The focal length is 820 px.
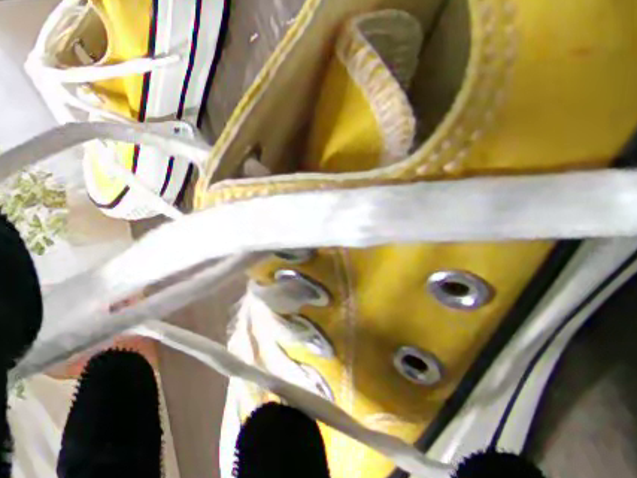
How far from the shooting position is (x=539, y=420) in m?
0.19

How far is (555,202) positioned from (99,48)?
0.31 metres

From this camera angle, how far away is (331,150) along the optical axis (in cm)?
14.7

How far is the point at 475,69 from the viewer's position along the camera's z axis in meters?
0.11

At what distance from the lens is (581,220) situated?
10.7cm

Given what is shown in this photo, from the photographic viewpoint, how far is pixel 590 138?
11.0 cm

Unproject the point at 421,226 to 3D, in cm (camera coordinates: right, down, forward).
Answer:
(1.2, -0.2, 10.9)

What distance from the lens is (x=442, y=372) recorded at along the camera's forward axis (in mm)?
148

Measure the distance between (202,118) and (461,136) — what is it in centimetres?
30.0

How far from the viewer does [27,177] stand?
648mm

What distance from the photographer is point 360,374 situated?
0.15 metres

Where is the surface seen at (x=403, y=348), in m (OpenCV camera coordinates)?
(0.012, 0.018, 0.145)

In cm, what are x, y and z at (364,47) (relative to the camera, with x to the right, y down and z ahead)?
(0.7, -3.2, 14.4)

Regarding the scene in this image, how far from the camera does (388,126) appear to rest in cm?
13.8

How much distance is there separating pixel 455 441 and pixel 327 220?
0.07 metres
